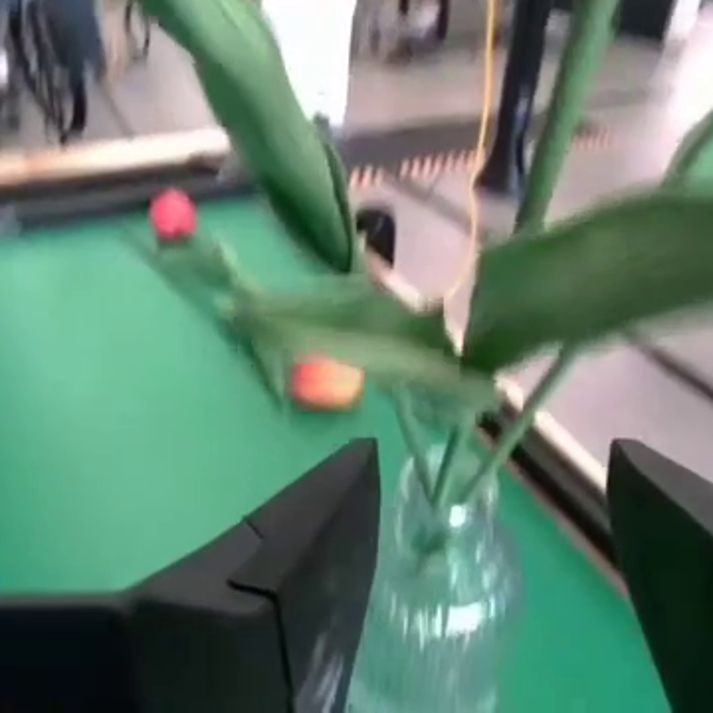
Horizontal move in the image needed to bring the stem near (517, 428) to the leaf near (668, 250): right.
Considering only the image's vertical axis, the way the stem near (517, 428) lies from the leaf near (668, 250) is down.
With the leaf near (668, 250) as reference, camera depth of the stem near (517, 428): farther.
